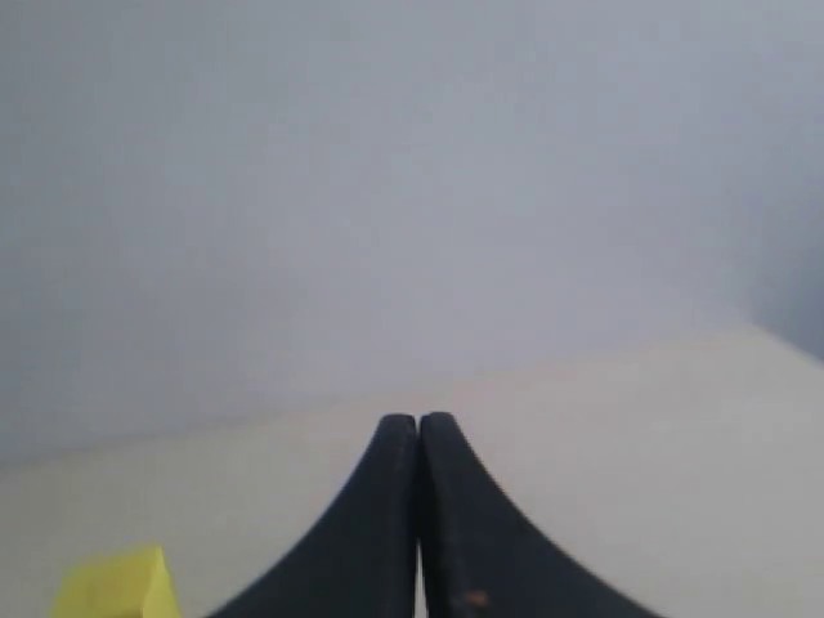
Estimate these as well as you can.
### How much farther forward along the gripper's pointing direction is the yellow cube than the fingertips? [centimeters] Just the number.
20.9

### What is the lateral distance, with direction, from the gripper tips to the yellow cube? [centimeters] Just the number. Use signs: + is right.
-17.2

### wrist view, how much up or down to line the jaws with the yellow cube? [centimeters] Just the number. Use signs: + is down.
24.0

